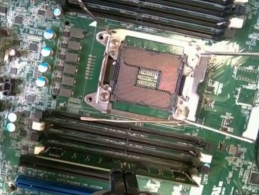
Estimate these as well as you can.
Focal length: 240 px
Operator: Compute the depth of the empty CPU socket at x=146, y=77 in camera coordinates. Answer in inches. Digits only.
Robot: 8.2
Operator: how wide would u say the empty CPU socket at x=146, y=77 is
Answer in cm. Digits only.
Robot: 5.8
